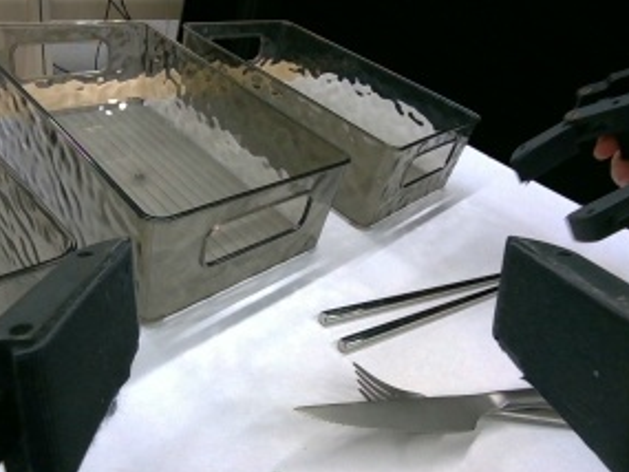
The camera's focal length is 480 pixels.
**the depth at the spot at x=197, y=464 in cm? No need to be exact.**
21 cm.

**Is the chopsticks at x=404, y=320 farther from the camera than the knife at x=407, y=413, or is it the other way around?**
The chopsticks.

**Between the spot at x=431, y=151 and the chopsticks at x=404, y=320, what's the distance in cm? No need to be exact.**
15 cm.

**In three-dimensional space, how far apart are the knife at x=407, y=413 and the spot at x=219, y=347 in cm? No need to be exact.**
10 cm.

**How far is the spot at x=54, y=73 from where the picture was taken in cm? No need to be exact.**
39 cm.

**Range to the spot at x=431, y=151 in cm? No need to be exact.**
40 cm.

